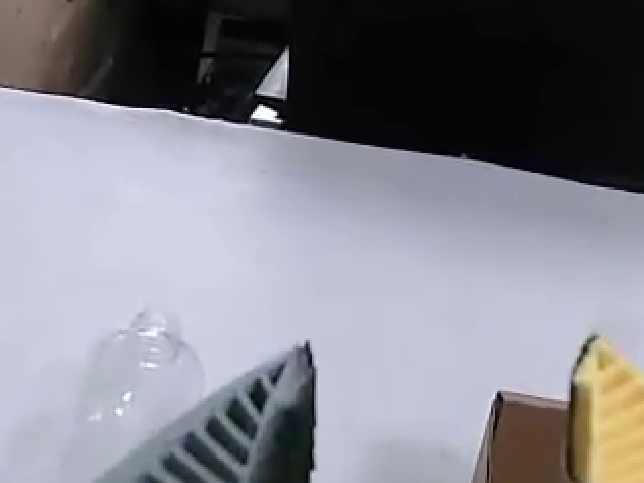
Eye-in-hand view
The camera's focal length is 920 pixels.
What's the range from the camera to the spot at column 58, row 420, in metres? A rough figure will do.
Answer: ~0.33 metres.
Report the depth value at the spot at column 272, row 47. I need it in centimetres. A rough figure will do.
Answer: ~186 centimetres.
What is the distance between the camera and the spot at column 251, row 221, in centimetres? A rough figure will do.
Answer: ~44 centimetres.
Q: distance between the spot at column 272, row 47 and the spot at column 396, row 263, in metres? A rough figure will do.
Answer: ~1.50 metres.
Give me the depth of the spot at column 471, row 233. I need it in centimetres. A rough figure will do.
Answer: ~45 centimetres.
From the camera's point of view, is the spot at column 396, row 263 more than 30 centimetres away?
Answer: Yep.
